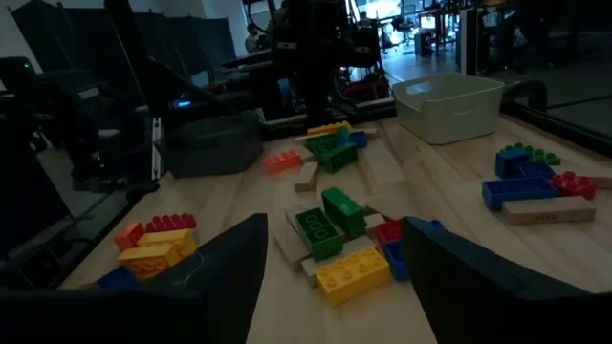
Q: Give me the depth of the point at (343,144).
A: Approximately 56.5cm.
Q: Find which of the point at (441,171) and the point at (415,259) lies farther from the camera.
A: The farther one is the point at (441,171).
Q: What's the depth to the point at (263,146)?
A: The depth is 72.2cm.
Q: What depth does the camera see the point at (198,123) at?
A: Depth: 67.9cm.
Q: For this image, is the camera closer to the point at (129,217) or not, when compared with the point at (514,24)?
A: yes
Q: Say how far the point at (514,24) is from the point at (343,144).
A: The distance is about 476.5cm.
